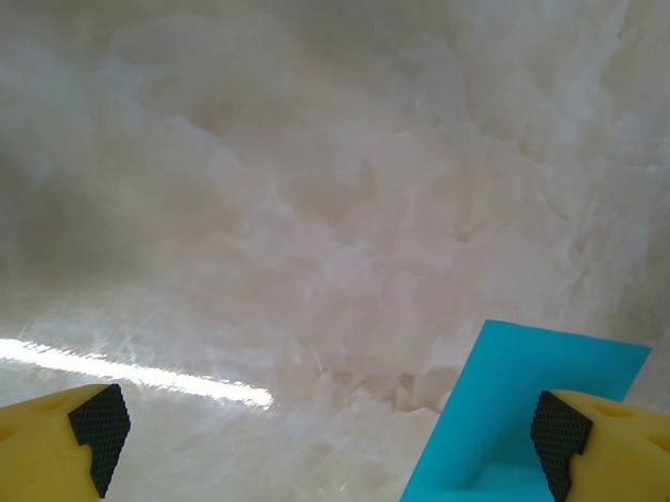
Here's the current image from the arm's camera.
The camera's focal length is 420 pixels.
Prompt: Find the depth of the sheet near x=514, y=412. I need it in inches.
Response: 9.7 in

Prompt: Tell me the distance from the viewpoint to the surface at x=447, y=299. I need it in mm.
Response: 184 mm

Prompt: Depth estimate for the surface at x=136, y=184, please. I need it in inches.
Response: 4.3 in

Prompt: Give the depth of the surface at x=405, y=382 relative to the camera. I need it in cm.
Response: 19.0 cm

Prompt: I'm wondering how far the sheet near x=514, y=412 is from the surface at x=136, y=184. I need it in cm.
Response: 23.8 cm

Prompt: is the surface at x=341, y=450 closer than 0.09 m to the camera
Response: No

